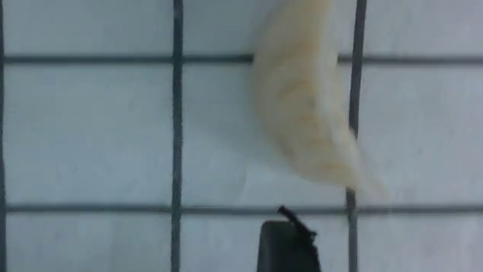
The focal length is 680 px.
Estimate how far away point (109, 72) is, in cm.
18.1
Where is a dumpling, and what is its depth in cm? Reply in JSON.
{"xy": [297, 85], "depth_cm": 18.0}
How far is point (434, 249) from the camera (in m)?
0.187
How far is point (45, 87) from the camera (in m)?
0.181
